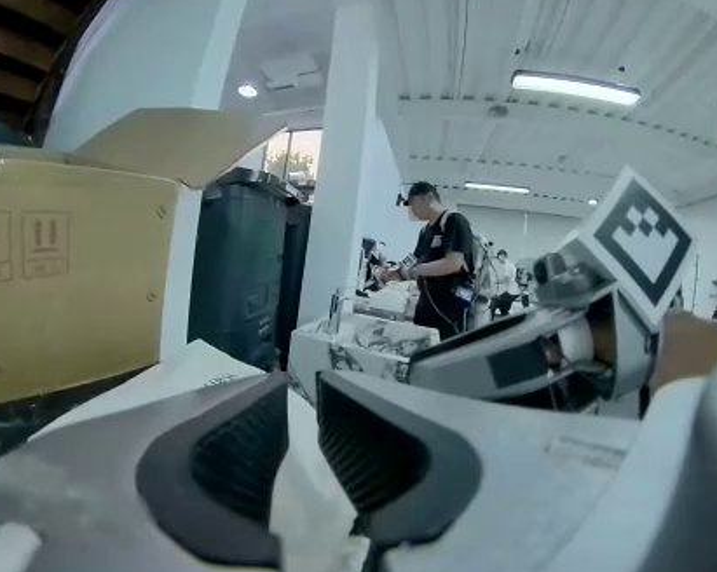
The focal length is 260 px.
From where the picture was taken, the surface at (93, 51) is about 62.6 cm away.
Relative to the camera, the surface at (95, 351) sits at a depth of 22.8 cm.
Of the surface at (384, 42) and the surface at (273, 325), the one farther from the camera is the surface at (384, 42).
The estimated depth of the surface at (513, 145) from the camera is 327.3 cm.
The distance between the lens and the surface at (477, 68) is 190.9 cm.
